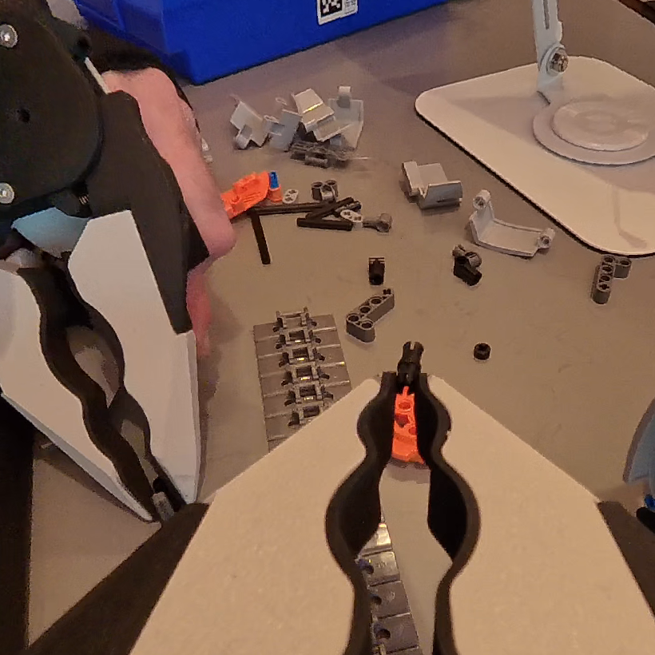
camera depth of point (175, 317) ... 0.221 m
depth at point (510, 109) ... 0.467 m
point (654, 390) depth from viewpoint ... 0.267 m
larger camera distance point (510, 80) or point (301, 235) ... Point (510, 80)
lens-to-point (266, 609) distance ... 0.074 m
Euclidean point (654, 390)–point (510, 80) ... 0.312 m
